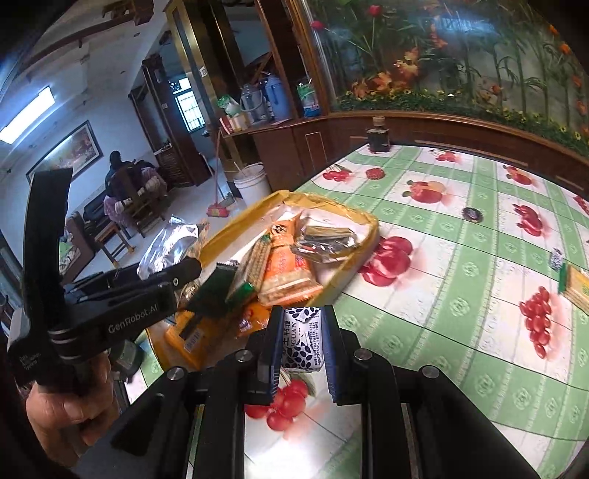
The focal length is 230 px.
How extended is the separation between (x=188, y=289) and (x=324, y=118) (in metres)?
1.35

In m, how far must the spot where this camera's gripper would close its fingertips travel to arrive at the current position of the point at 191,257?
0.11

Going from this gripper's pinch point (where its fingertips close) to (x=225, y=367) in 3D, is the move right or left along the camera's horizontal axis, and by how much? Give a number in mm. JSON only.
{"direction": "left", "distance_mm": 28}

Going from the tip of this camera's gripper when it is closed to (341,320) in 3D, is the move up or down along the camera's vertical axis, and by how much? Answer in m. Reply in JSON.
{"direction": "down", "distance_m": 0.030}

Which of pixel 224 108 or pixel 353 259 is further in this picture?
pixel 224 108

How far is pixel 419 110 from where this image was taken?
2.922 ft

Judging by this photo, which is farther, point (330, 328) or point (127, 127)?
point (127, 127)

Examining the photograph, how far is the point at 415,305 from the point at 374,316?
0.04 meters

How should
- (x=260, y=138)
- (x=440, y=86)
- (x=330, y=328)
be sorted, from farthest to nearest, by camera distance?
1. (x=260, y=138)
2. (x=440, y=86)
3. (x=330, y=328)

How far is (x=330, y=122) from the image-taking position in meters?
1.25

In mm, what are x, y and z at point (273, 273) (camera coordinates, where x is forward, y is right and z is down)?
(237, -28, 21)

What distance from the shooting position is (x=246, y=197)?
193.2 cm

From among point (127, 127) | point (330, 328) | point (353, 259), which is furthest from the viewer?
point (127, 127)

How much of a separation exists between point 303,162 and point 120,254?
2.74 m

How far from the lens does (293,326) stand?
115mm

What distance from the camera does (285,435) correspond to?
5.70 inches

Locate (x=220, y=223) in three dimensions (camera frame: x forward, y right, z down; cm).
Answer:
(207.2, -76.7, -28.7)

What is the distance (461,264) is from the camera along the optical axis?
220 mm

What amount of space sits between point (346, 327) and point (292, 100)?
1534mm

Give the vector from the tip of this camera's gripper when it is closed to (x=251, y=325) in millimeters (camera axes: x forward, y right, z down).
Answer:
(87, -50, 36)

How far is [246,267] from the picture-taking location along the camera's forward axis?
0.23 m

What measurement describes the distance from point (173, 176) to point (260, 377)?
14.560 ft

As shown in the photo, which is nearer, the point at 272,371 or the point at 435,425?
the point at 435,425

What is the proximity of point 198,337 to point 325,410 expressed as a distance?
15.2 centimetres

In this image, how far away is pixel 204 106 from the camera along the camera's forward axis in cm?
172.2

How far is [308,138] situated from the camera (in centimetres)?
133.8

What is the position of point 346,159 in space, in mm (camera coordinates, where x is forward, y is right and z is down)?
(506, 111, -227)
